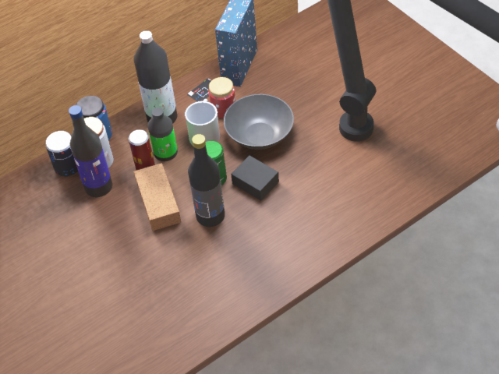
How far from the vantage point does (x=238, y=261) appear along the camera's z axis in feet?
7.407

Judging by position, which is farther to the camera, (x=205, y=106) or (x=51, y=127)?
(x=51, y=127)

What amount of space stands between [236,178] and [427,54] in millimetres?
729

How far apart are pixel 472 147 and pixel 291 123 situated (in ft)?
1.616

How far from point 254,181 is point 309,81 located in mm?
428

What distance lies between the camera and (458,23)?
3800mm

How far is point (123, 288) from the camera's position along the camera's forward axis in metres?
2.228

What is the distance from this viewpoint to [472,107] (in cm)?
252.5

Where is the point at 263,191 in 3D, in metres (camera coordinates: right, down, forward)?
(0.037, 0.011, 2.353)

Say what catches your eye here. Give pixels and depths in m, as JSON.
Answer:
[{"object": "jar", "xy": [221, 94], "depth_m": 2.478}]

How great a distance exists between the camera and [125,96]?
307.9cm

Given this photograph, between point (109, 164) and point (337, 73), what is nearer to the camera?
point (109, 164)

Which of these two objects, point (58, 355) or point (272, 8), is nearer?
point (58, 355)

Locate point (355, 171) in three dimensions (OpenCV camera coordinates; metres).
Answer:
(0.281, -0.043, 2.412)

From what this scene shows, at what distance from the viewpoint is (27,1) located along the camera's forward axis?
2.582m

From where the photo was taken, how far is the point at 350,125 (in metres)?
2.458

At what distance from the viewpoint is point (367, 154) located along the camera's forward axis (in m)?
2.444

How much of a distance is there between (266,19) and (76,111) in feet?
4.136
